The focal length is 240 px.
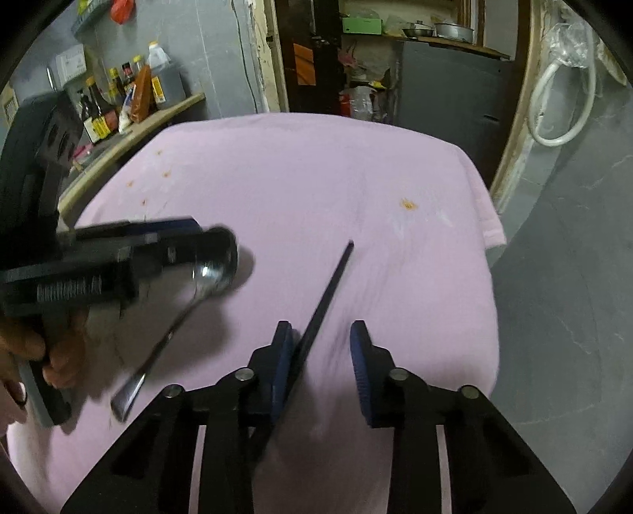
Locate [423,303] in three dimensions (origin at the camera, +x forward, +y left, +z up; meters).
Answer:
(0.131, -0.061, -0.021)

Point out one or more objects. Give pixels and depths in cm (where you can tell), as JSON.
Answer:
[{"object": "shelf", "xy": [131, 136], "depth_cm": 41.7}, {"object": "green box", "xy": [362, 25]}, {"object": "cloth-covered worktop", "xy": [316, 178], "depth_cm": 20.3}, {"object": "spoon", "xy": [173, 328], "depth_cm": 13.2}, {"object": "bottles", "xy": [103, 106]}, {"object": "dark chopstick", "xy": [323, 306], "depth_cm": 13.5}]

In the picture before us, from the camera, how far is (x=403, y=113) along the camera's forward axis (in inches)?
30.67

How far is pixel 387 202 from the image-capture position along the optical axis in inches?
7.13

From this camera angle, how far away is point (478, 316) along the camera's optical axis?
0.12m

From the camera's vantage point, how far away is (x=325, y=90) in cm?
111.4

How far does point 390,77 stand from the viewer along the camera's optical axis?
1.04 meters

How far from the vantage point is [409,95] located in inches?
27.89

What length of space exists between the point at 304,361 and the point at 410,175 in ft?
0.60

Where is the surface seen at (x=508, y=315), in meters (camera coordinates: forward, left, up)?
(0.608, -0.625, -0.159)

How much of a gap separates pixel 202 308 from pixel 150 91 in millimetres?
786

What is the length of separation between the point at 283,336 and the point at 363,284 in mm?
60

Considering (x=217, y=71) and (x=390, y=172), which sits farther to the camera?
(x=217, y=71)

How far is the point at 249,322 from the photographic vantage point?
132 millimetres

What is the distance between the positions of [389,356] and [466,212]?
0.485 ft

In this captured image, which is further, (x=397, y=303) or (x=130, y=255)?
(x=397, y=303)

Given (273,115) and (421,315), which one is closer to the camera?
(421,315)

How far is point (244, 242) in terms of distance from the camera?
167 mm
